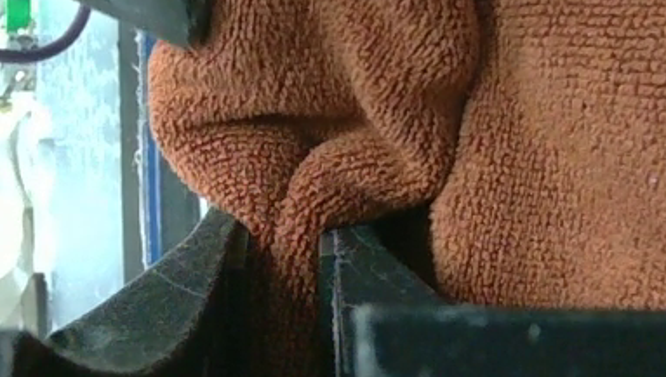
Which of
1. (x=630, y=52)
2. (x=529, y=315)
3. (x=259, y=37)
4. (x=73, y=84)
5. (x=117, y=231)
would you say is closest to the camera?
(x=529, y=315)

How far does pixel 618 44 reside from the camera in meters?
0.09

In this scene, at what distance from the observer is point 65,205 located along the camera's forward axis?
575 millimetres

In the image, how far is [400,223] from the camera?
121mm

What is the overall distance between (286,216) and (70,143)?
0.47m

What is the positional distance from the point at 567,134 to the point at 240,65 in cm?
4.8

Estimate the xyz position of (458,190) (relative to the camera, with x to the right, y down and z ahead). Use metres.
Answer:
(0.019, 0.000, 0.113)

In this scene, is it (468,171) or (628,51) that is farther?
(468,171)

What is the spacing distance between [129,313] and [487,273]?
52 millimetres

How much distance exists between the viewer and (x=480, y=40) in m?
0.11

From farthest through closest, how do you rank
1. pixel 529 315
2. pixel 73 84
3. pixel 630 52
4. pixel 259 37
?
pixel 73 84, pixel 259 37, pixel 630 52, pixel 529 315

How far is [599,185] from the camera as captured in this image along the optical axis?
95mm

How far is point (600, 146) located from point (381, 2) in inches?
1.40

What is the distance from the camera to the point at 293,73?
0.372 feet

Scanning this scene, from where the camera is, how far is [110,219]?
417 mm

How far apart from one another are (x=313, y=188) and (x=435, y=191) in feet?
0.06

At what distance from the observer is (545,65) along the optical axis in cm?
9.9

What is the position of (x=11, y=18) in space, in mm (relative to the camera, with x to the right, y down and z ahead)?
(-353, -187, 809)

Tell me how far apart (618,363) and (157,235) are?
0.32 meters

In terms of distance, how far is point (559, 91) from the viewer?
0.320 feet

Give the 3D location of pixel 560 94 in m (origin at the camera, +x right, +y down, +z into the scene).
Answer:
(0.030, -0.012, 0.097)

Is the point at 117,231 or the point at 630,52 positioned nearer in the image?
the point at 630,52

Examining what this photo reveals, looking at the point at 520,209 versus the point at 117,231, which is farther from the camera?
the point at 117,231
